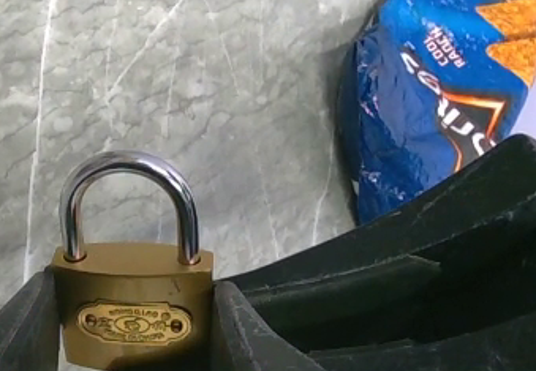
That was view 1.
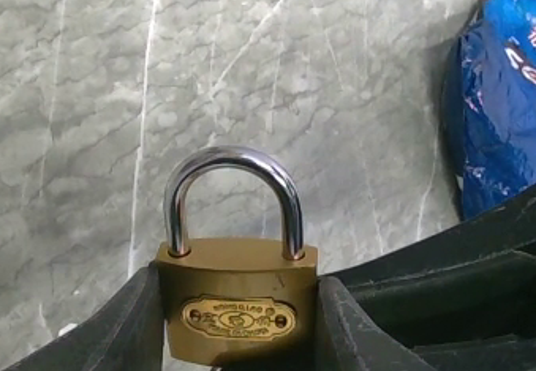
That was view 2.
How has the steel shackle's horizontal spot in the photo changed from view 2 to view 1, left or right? left
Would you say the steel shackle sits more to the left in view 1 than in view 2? yes
